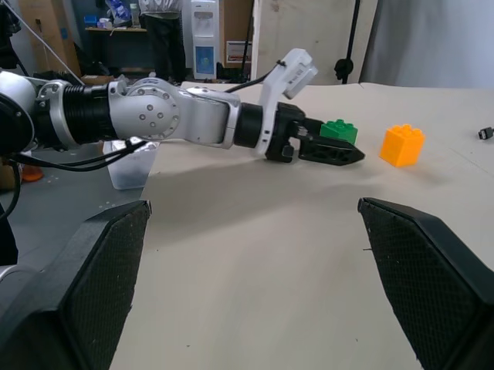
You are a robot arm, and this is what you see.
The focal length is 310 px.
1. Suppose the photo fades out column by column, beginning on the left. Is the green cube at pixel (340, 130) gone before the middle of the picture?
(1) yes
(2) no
2
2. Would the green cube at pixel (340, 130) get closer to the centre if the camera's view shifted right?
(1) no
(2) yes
2
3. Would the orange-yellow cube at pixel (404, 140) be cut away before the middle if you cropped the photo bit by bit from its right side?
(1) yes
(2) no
1
